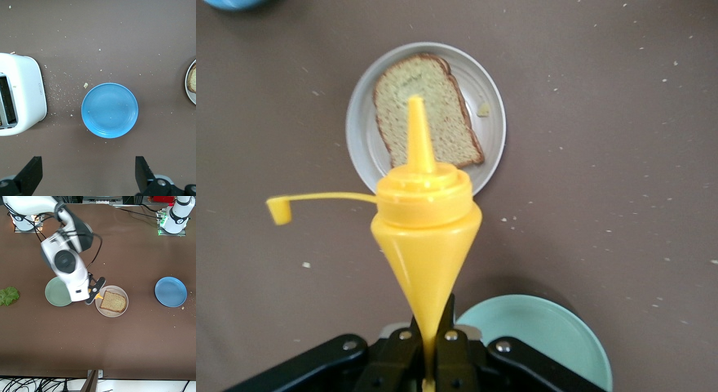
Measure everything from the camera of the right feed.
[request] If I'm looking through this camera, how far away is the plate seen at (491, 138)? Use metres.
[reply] 0.368 m
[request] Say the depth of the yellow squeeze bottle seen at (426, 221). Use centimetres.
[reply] 11.2 cm
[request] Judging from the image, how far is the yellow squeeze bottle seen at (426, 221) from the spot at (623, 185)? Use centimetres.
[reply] 31.0 cm
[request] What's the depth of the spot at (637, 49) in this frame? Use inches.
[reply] 13.2 in
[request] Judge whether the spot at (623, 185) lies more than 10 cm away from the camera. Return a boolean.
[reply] True
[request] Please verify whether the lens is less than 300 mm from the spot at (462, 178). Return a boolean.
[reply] True
